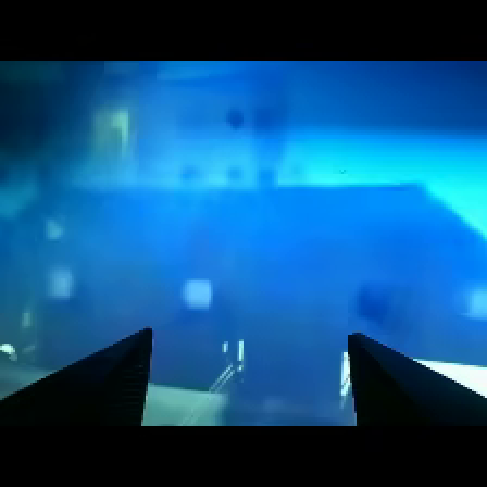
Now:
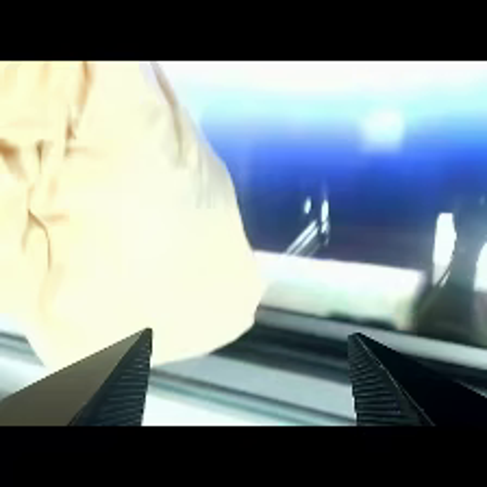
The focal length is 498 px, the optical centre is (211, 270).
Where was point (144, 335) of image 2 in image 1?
on the gripper
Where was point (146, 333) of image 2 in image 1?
on the gripper
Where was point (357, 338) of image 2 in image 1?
on the gripper
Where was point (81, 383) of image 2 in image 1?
on the gripper
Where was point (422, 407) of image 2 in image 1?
on the gripper
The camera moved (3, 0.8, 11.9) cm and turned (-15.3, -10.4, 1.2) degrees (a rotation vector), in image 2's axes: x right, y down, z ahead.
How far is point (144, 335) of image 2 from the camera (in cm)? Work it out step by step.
Match in image 1: it moves with the camera, so can't triangulate
Estimated depth ~ 15.8 cm
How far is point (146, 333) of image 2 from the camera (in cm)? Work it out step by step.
Match in image 1: it moves with the camera, so can't triangulate
Estimated depth ~ 16.2 cm
